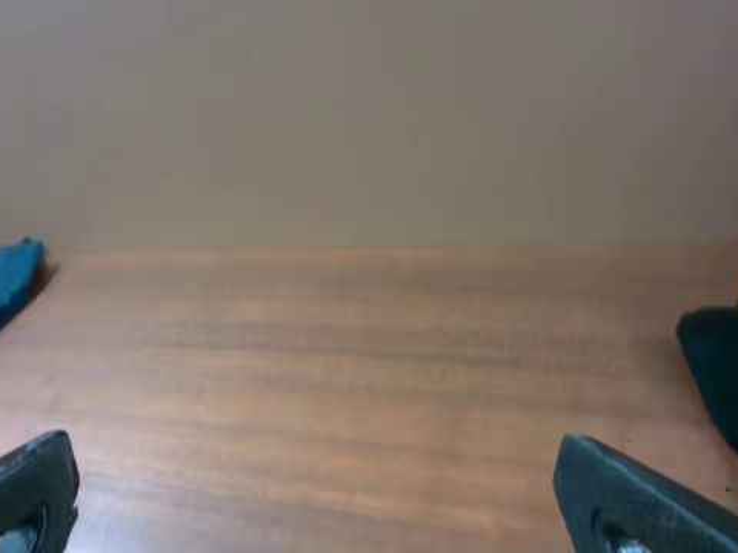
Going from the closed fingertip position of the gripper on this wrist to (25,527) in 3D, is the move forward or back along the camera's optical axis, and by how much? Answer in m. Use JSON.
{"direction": "back", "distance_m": 0.019}

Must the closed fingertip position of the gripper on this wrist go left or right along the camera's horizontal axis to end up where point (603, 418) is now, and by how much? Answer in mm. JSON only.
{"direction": "right", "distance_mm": 166}

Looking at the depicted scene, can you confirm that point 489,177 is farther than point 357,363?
Yes

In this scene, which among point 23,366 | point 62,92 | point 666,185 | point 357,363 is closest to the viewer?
point 357,363

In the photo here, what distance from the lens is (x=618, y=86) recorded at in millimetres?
508

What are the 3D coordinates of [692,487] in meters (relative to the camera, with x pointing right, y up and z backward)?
(0.183, -0.120, -0.298)

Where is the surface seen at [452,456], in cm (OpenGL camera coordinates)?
(5.4, -11.8, -33.0)

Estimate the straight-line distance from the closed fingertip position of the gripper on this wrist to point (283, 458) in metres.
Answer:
0.266

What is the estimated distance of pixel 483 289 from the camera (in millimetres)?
520

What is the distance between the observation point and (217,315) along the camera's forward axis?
527 millimetres

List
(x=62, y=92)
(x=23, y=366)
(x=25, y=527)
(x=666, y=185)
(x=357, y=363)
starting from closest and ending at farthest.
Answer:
(x=25, y=527) → (x=357, y=363) → (x=23, y=366) → (x=666, y=185) → (x=62, y=92)

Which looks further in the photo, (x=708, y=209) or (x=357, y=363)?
(x=708, y=209)

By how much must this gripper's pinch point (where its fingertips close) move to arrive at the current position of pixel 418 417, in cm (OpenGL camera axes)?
(4.4, -6.7, -27.1)

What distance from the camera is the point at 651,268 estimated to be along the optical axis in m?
0.526

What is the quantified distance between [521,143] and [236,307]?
1.171 feet

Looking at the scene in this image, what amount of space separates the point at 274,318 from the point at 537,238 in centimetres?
31.9

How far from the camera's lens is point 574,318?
460mm

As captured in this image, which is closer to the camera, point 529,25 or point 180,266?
point 529,25

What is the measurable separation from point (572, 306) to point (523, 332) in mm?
65

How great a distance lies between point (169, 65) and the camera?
57.2cm

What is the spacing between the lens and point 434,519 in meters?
0.289

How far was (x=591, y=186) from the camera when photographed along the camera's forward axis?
56.0 cm

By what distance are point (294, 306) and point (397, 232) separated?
0.174 metres

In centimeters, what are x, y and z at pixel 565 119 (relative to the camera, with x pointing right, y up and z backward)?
(20.1, 16.3, -53.0)

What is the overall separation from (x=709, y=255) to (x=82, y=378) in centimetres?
63.3

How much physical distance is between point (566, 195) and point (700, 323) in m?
0.228

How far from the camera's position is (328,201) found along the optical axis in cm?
62.4
